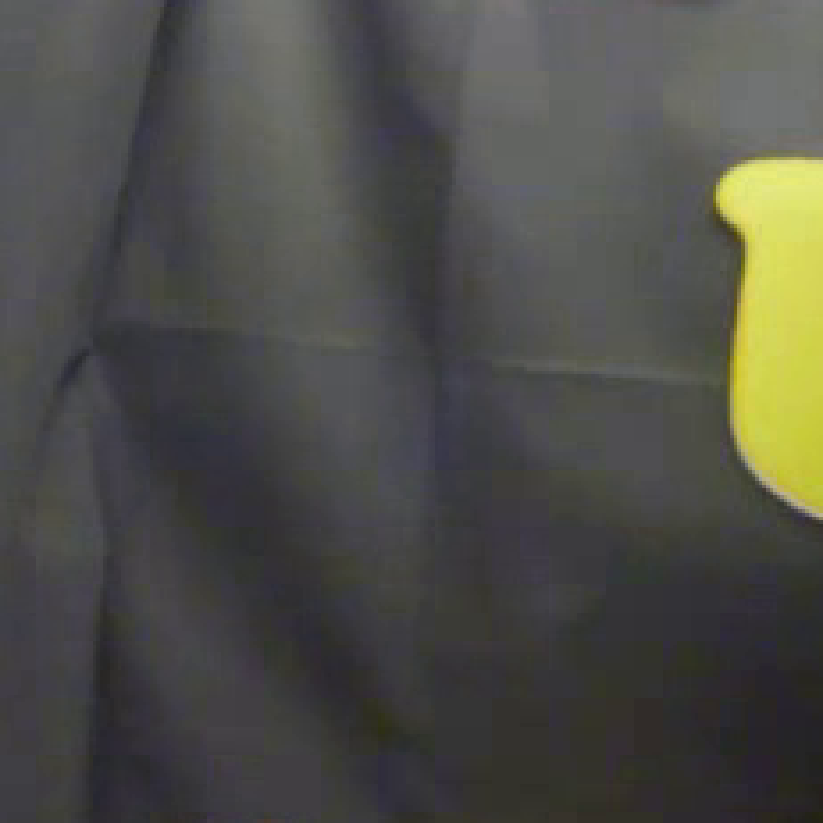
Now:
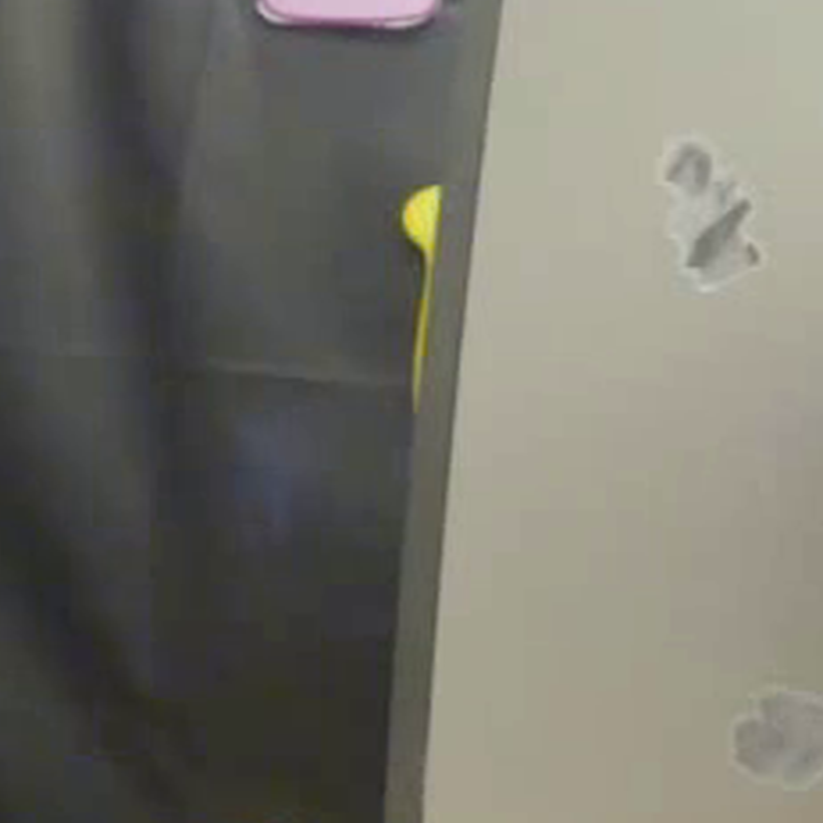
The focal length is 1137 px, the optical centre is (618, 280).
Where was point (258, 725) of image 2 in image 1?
[545, 764]
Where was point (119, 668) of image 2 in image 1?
[378, 694]
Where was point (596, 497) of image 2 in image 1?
out of view
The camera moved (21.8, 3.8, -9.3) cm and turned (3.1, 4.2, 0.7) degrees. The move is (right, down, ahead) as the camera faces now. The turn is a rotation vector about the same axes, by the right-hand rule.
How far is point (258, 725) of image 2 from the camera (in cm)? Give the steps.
Match in image 1: (545, 764)
Lens distortion: too large to triangulate
Depth: about 101.0 cm
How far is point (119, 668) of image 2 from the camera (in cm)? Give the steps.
Match in image 1: (378, 694)
Lens distortion: too large to triangulate
Depth: about 99.6 cm
